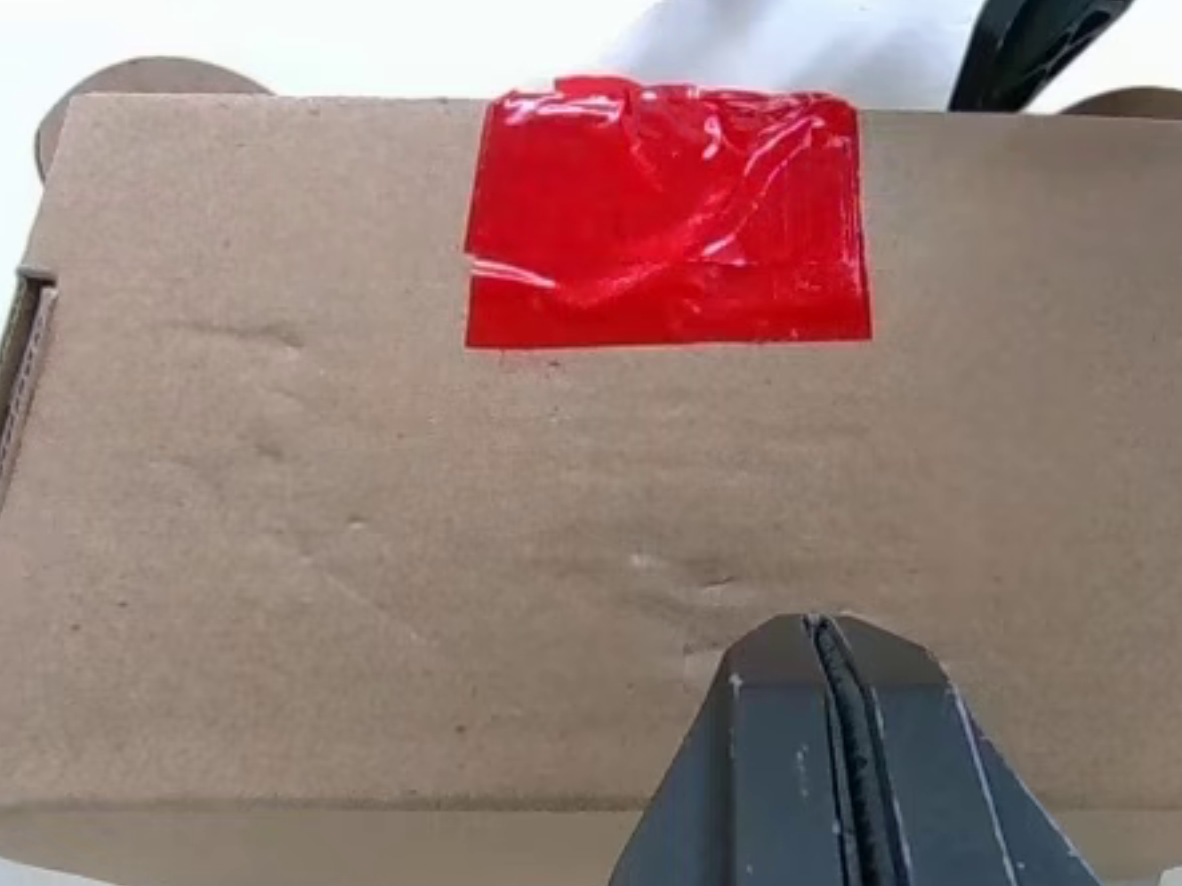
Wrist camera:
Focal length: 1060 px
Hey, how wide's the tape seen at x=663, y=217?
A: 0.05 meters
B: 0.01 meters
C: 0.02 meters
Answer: A
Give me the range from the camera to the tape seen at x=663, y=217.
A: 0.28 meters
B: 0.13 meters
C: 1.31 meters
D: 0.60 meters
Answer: B
